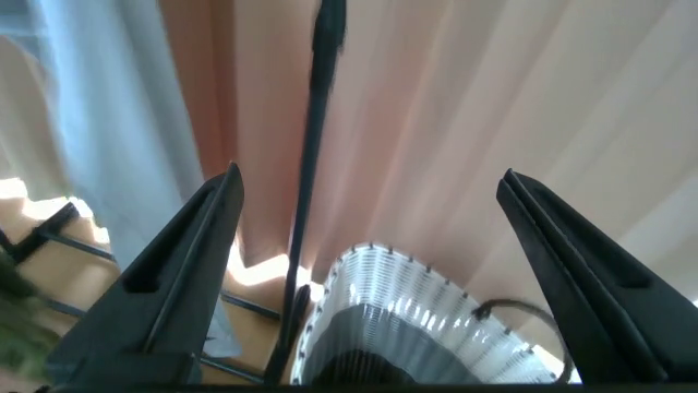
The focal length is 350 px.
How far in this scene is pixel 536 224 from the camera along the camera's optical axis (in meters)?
0.119

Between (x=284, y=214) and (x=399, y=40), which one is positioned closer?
(x=399, y=40)

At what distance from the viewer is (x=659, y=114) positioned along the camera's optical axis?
1.655 ft

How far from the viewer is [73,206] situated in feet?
3.303

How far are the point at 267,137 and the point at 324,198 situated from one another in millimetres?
188

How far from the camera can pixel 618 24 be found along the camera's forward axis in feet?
1.501

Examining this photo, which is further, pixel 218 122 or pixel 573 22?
pixel 218 122

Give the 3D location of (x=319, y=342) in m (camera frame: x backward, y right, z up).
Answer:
(-0.580, -0.047, -0.238)

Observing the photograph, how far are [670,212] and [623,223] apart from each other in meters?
0.065

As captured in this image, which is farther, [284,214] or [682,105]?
[284,214]

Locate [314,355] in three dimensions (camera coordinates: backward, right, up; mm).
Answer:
(-553, -52, -247)

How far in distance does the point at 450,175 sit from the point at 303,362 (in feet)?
1.390

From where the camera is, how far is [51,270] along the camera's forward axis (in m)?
0.897

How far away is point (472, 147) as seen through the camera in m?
0.629

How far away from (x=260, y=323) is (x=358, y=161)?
19.14 inches

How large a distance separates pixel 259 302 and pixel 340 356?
0.289 m

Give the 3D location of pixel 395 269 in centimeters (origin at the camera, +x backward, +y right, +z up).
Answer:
(-62.3, 8.3, -12.6)

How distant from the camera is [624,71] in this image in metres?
0.487

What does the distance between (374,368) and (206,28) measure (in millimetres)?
700

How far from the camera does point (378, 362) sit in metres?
0.739

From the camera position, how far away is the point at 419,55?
1.748ft
